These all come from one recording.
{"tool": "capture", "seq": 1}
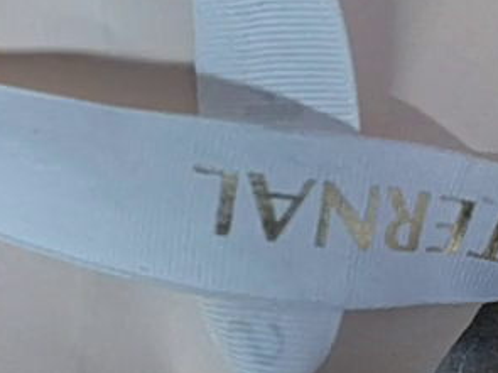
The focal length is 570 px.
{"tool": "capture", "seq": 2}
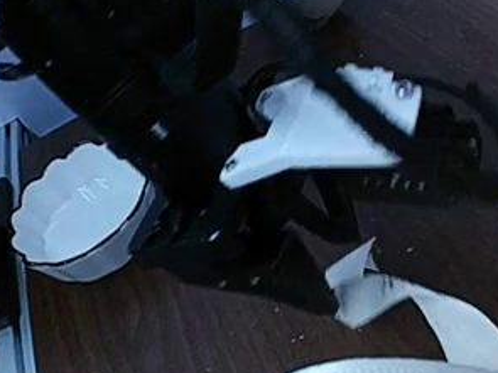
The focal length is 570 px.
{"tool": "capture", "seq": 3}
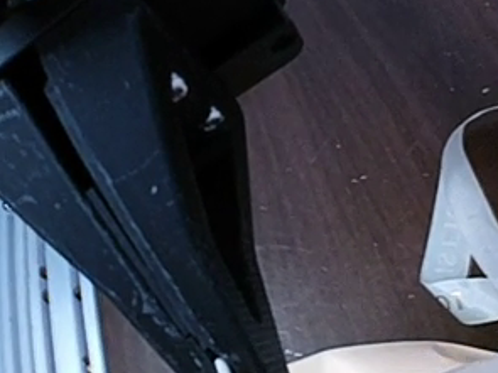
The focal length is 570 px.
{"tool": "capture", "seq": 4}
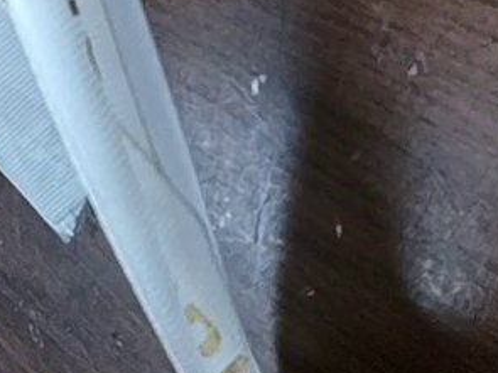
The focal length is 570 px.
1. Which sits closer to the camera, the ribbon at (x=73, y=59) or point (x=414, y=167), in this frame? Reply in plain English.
That's the ribbon at (x=73, y=59).
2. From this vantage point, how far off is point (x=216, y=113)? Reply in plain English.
Somewhere near 0.101 meters.
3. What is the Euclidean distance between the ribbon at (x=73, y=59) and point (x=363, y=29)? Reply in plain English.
approx 0.049 meters
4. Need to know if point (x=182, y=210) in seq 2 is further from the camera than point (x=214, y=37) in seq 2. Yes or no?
yes
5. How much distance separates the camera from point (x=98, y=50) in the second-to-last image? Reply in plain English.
Point (x=98, y=50) in the second-to-last image sits about 0.098 meters away.
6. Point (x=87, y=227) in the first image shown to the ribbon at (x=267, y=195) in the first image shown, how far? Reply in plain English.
Roughly 0.030 meters.
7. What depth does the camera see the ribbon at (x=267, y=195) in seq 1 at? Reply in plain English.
0.082 meters or so.
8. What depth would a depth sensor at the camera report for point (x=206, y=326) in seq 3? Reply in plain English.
0.100 meters from the camera.
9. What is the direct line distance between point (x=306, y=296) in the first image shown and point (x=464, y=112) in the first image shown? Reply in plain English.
About 0.038 meters.
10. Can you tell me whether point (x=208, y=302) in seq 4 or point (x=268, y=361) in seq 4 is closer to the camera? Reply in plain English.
Point (x=208, y=302) in seq 4, by the look of it.
